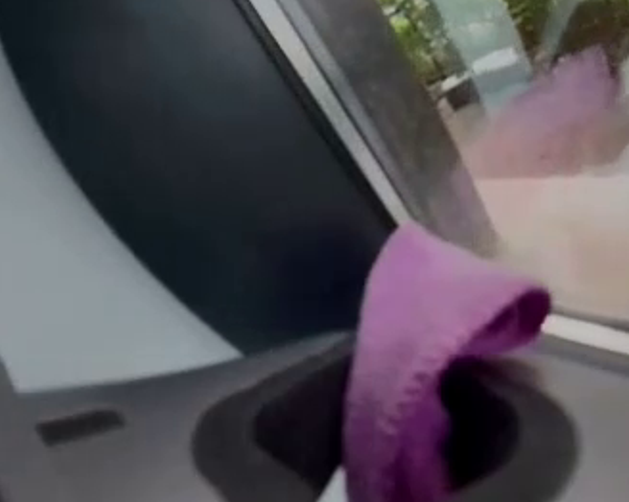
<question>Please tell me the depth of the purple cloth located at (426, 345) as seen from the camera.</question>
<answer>~7.8 cm</answer>
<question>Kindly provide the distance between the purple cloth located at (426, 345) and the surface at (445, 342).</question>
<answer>~0.6 cm</answer>
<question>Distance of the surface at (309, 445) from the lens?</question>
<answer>~8.6 cm</answer>
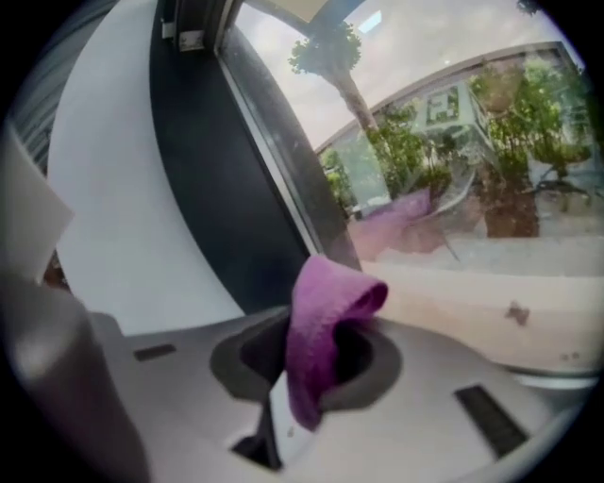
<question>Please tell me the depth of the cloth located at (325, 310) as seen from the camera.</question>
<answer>~8.0 cm</answer>
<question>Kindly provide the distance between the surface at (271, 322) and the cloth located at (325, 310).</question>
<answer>~3.3 cm</answer>
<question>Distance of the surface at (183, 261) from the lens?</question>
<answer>~15.4 cm</answer>
